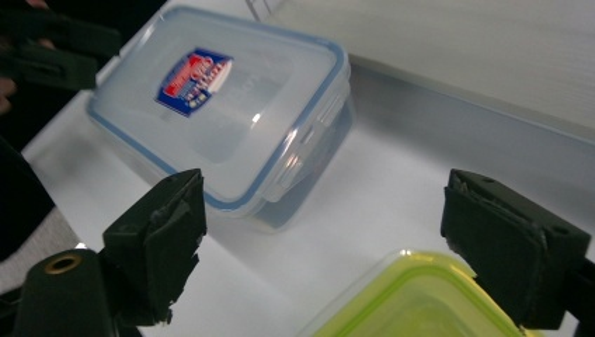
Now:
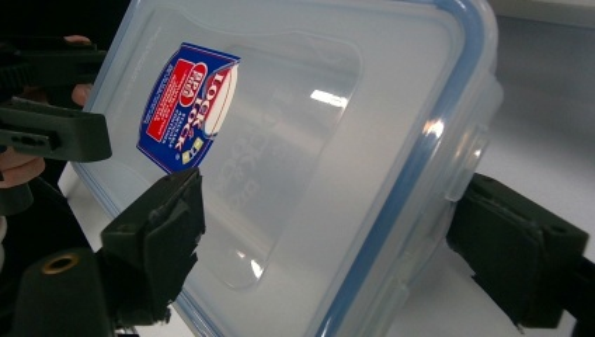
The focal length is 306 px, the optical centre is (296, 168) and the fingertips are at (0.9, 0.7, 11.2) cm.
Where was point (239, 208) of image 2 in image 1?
[218, 129]
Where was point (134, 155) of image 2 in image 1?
[151, 105]
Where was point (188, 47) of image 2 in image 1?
[200, 49]
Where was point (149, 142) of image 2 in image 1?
[165, 97]
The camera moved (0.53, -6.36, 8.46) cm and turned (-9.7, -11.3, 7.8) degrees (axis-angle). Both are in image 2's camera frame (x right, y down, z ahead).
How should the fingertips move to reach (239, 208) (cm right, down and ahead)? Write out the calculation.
In image 1: (218, 129)
Lens distortion: small
Corrected for the turn = (218, 129) rotated by (9.7, 11.3, -7.8) degrees = (270, 84)
Parallax in y = 84 - 208 = -124 px
Pixels from centre = 84 - 168 = -84 px
Depth = (focal length · move down - pixels from centre · move ahead) / parallax = (306 · (-6.36) - (-84) · 8.46) / (-124) = (-1946.16 - (-710.64)) / (-124) = -1235.52 / (-124) = 10.0 cm
Right of the camera = (x - centre x) · depth / focal length = (239 - 296) · 10.0 / 306 = -1.9 cm
Down from the camera = (y - centre y) · depth / focal length = (208 - 168) · 10.0 / 306 = 1.3 cm
Offset = (right, down, depth) - fingertips = (-1.9, 1.3, 10.0) - (0.9, 0.7, 11.2) = (-2.8, 0.6, -1.2) cm
Between the fingers? maybe
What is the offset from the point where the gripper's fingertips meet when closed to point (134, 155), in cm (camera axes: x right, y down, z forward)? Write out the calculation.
In image 1: (151, 105)
Lens distortion: small
Corrected for the turn = (151, 105) rotated by (9.7, 11.3, -7.8) degrees = (205, 72)
Parallax in y = 72 - 155 = -83 px
Pixels from centre = 72 - 168 = -96 px
Depth = (focal length · move down - pixels from centre · move ahead) / parallax = (306 · (-6.36) - (-96) · 8.46) / (-83) = (-1946.16 - (-812.16)) / (-83) = -1134 / (-83) = 13.7 cm
Right of the camera = (x - centre x) · depth / focal length = (134 - 296) · 13.7 / 306 = -7.3 cm
Down from the camera = (y - centre y) · depth / focal length = (155 - 168) · 13.7 / 306 = -0.6 cm
Offset = (right, down, depth) - fingertips = (-7.3, -0.6, 13.7) - (0.9, 0.7, 11.2) = (-8.2, -1.3, 2.5) cm
Between the fingers? no
